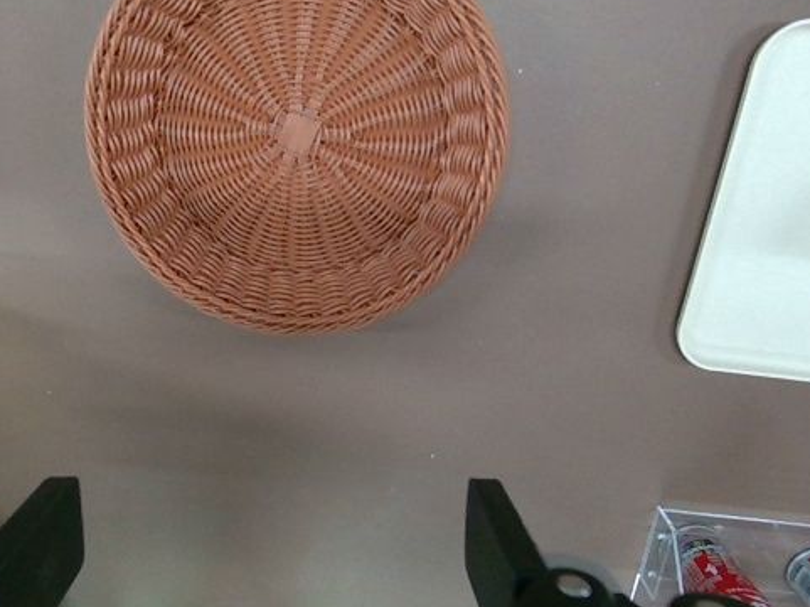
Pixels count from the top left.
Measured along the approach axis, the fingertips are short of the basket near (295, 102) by 35.2 cm.
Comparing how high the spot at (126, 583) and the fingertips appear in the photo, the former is lower.
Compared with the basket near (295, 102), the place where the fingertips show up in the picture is lower.
